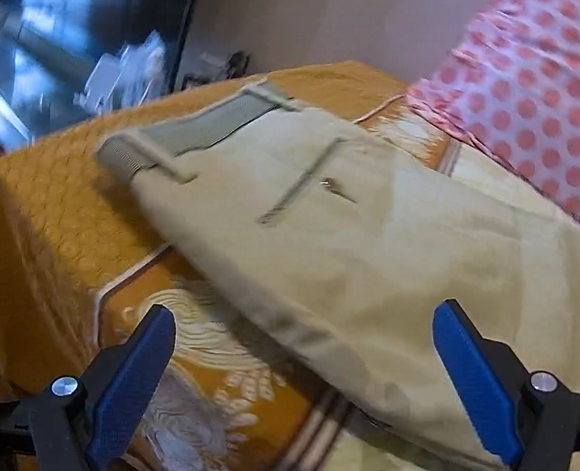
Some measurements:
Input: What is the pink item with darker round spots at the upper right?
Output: A piece of spotted fabric
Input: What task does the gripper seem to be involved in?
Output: Handling or folding clothing
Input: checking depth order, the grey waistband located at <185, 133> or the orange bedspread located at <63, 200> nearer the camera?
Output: the orange bedspread
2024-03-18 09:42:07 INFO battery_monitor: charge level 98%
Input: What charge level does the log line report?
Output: 98%
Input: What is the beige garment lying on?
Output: It is lying on a patterned orange and cream cloth.
